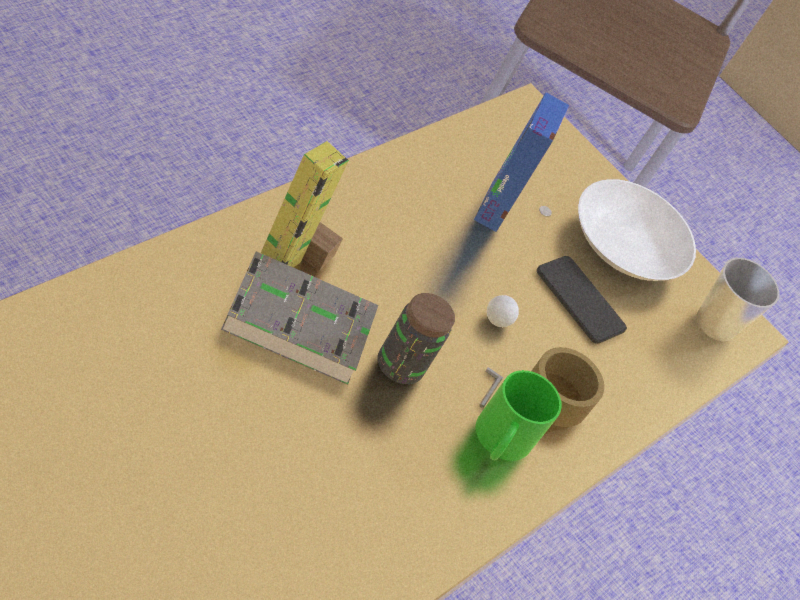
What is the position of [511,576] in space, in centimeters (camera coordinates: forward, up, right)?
(263.2, -52.0, 21.0)

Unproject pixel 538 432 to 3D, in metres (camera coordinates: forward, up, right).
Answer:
(1.704, -0.161, 0.168)

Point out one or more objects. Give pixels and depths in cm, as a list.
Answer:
- box (521, 161): 189.9 cm
- book (301, 318): 172.7 cm

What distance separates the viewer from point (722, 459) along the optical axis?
9.898ft

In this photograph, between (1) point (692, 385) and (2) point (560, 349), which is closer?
(2) point (560, 349)

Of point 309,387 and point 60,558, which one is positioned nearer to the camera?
point 60,558

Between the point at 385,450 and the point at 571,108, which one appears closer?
the point at 385,450

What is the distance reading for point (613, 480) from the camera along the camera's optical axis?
9.415 feet

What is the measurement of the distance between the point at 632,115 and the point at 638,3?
559 mm

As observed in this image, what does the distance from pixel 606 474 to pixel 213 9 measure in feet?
6.344

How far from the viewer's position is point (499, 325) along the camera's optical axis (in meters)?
1.864

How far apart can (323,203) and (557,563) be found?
1.215m

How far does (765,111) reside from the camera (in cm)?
386.8

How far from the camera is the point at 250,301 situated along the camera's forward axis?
1.715m

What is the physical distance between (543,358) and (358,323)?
0.247 meters

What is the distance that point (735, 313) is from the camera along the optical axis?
77.35 inches

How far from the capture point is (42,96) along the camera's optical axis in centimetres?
296.6

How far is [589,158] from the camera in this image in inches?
85.72
